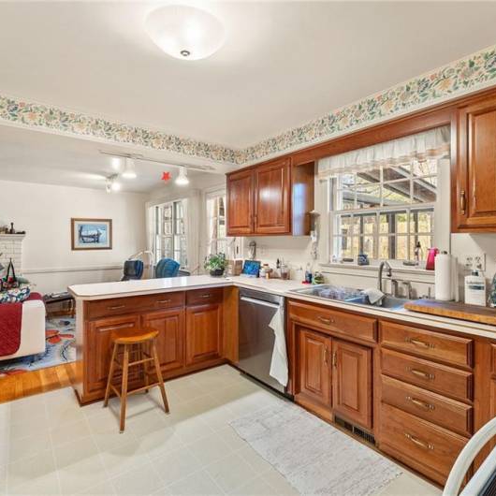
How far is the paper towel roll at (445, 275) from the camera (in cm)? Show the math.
Endpoints: (444, 250), (444, 300)
Actual size ≈ 32.8 cm
Size in pixels = 300 − 250 = 50 px
Focal length ≈ 310 px
Distance from the camera = focal length × actual size ÷ size in pixels = 310 × 32.8 ÷ 50 = 203.4 cm
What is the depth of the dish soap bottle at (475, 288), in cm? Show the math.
Endpoints: (475, 270), (475, 305)
Actual size ≈ 21.4 cm
Size in pixels = 305 − 270 = 35 px
Distance from the camera = focal length × actual size ÷ size in pixels = 310 × 21.4 ÷ 35 = 189.5 cm
